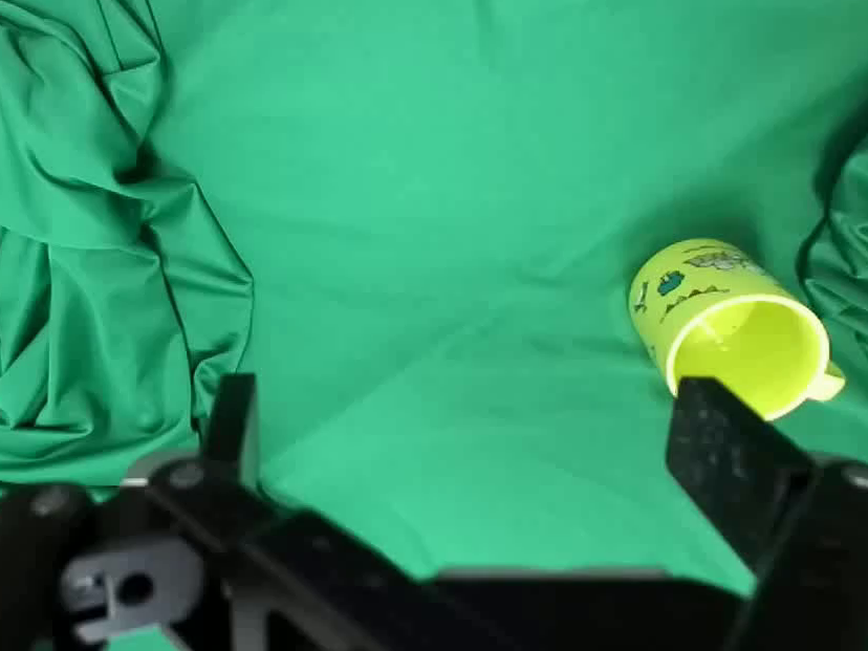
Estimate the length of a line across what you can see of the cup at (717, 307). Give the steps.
Physical size ~ 12.1 cm
Edge pixels: (680, 242), (780, 416)
Size in pixels = sqrt((780 - 680)**2 + (416 - 242)**2) = 201 px
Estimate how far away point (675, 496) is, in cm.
59.3
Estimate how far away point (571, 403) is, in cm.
57.2
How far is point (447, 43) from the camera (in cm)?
47.3
